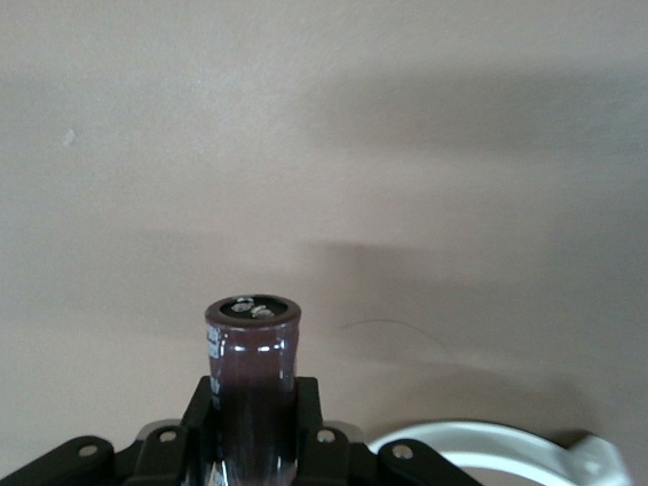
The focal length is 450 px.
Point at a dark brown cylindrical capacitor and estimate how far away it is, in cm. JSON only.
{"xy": [251, 400], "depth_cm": 12.8}
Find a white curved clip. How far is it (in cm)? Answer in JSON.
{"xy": [499, 457], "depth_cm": 21.2}
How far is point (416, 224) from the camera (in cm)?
21.1
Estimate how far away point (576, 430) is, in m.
0.23
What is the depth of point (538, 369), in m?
0.22
